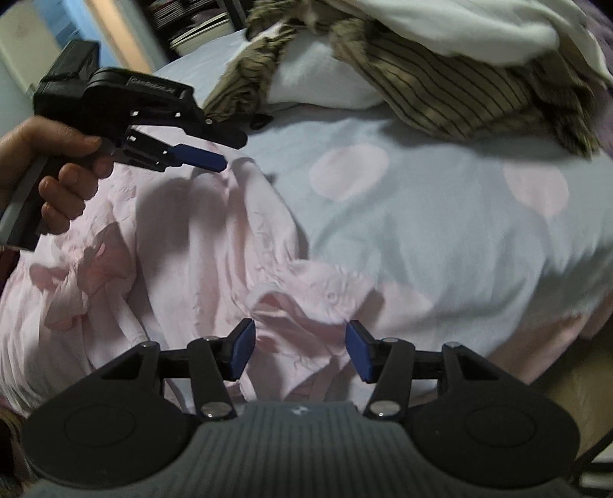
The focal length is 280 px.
Q: How far away from the viewer does the rumpled cuff at (318, 291) sit?
A: 17.5 cm
Q: From this vantage point, how far off is the surface at (167, 209)?
A: 26.1 cm
Q: quick q: the surface at (432, 148) under 50 cm from the cam? Write 1 for yes and 0 for no.
A: 1
Q: Which has the larger distance to the camera, the surface at (332, 114) or the surface at (300, 445)?
A: the surface at (332, 114)
Q: What's the depth of the surface at (384, 152) in this frame?
A: 22.6 cm
Q: Relative to the camera, is the surface at (359, 158) nearer than the surface at (353, 223)? Write 1 for yes and 0 for no.
A: 0
